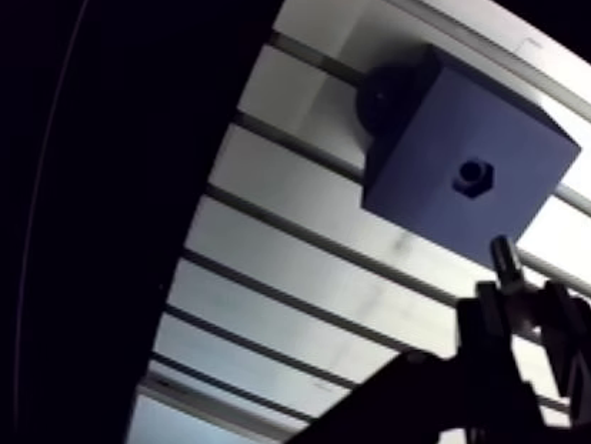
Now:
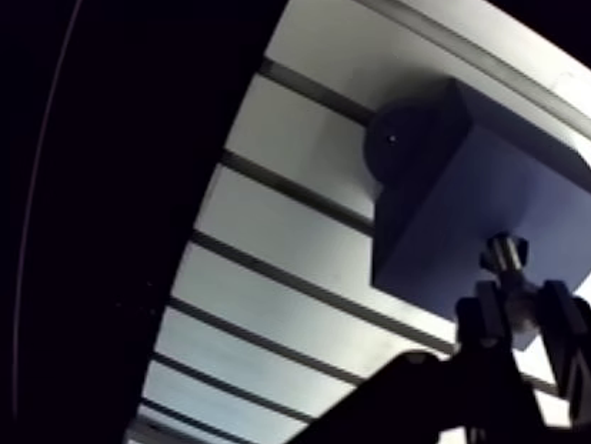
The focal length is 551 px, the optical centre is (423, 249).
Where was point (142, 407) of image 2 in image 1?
[151, 362]
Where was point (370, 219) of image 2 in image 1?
[362, 169]
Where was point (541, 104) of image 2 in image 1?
[508, 67]
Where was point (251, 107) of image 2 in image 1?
[261, 73]
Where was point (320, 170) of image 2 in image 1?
[319, 127]
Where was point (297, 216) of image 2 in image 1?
[299, 168]
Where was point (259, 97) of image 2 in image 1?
[267, 64]
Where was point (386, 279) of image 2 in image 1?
[373, 200]
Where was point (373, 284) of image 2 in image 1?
[364, 208]
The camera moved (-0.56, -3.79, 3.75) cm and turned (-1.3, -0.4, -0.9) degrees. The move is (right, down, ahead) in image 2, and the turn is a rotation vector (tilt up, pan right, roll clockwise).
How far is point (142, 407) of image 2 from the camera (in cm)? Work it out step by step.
Same point in image 1: (151, 362)
Lens distortion: too large to triangulate
Depth ≈ 34.2 cm
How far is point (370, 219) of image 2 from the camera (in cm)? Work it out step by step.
Same point in image 1: (362, 169)
Lens distortion: small
With the camera's turn undone = (362, 169) rotated by (1.3, 0.4, 0.9) degrees = (367, 155)
Parallax in y = 155 − 219 = -64 px
Pixels from centre = 155 − 249 = -94 px
Depth = (focal length × move down − pixels from centre × move ahead) / parallax = (551 × (-3.79) − (-94) × 3.75) / (-64) = (-2088.29 − (-352.5)) / (-64) = -1735.79 / (-64) = 27.1 cm
